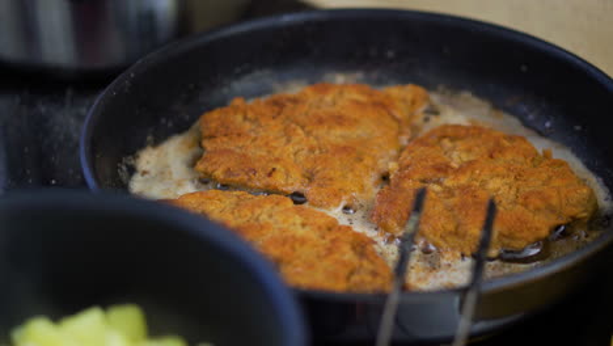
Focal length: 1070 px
the breaded cutlet at 311,142 depth value	596 mm.
